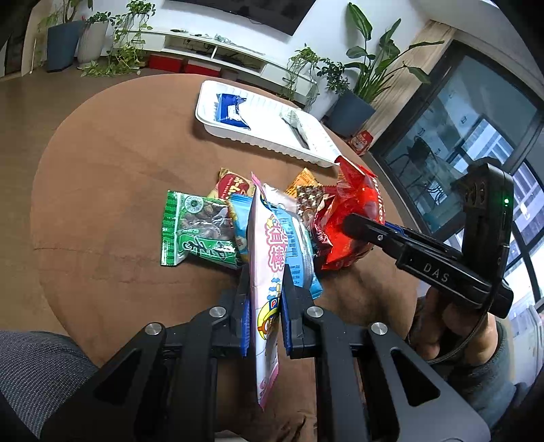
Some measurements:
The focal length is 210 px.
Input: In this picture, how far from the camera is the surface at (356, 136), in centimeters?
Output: 225.0 cm
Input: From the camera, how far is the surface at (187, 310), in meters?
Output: 0.147 m
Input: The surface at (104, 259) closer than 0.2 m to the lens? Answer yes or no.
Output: yes
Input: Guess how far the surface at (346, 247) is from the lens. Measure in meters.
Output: 0.180 m
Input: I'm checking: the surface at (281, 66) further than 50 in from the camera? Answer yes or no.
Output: yes
